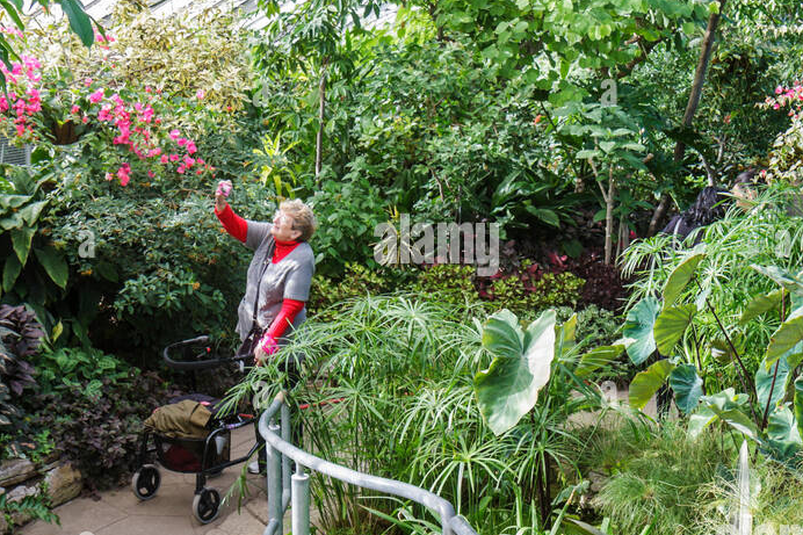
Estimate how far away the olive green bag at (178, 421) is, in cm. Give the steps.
Edges: (145, 422), (209, 431)
Real size ≈ 31.0 cm
Apparent size = √((209 − 145)² + (431 − 422)²) = 65 px
Focal length ≈ 950 px
Depth = focal length × real size / apparent size = 950 × 31.0 / 65 = 453.1 cm
